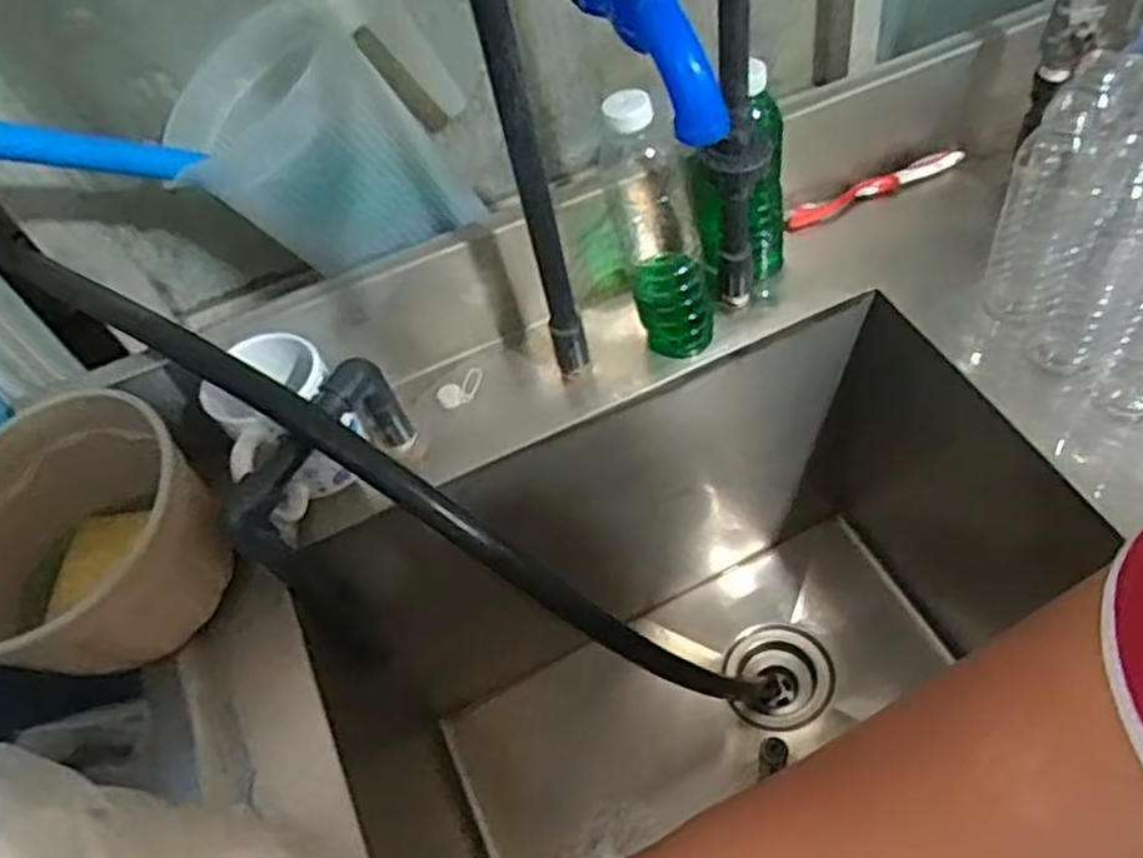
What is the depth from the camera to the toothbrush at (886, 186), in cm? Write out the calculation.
Opposite edges: (785, 223), (966, 154)
Real size parallel to the image plane ≈ 17.8 cm
Size in the image = √((966 − 785)² + (223 − 154)²) = 194 px
Focal length ≈ 840 px
Distance from the camera = focal length × real size ÷ size in the image = 840 × 17.8 ÷ 194 = 77.1 cm
